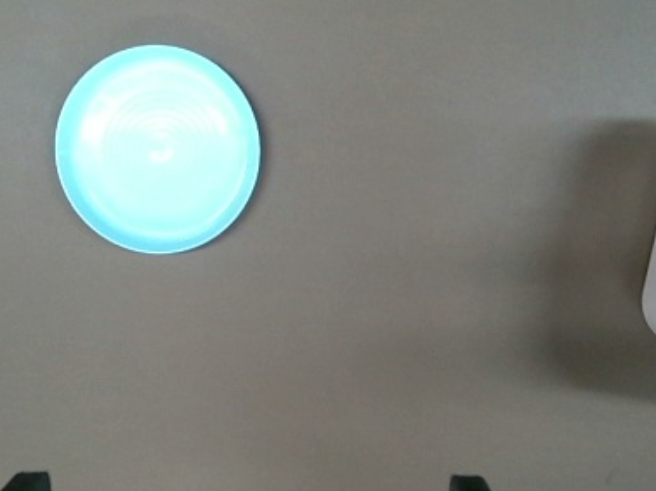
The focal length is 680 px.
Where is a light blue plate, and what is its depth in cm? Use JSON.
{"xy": [157, 134], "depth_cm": 61.1}
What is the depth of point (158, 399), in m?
0.65
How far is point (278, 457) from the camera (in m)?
0.66
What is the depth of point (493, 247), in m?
0.62
